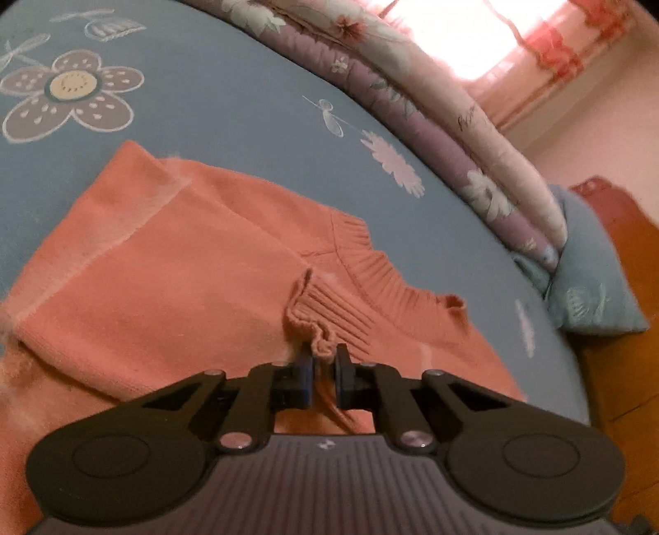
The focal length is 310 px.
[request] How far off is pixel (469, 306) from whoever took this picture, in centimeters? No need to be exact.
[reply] 37 centimeters
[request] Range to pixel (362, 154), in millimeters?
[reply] 417 millimeters
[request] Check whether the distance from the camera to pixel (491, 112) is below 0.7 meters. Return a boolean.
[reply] false
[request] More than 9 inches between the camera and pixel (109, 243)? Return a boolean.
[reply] false
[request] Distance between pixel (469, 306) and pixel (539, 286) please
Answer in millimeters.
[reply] 598 millimeters
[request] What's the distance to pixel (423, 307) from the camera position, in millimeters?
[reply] 272 millimeters
